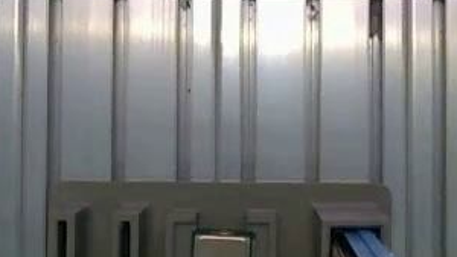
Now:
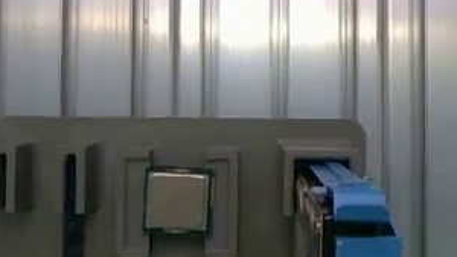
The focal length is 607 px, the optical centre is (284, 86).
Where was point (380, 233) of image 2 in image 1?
out of view
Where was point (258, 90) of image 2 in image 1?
[293, 153]
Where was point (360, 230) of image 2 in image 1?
out of view
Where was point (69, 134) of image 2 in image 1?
[120, 198]
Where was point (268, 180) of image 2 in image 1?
[304, 239]
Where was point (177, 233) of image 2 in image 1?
out of view
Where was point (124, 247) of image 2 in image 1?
out of view
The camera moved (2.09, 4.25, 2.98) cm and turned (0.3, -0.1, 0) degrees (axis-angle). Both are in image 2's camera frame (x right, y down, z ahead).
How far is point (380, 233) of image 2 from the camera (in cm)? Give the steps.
In image 1: out of view, so can't triangulate
Depth by eye ≈ 18.8 cm
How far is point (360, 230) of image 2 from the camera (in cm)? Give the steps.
In image 1: out of view, so can't triangulate
Depth by eye ≈ 18.8 cm
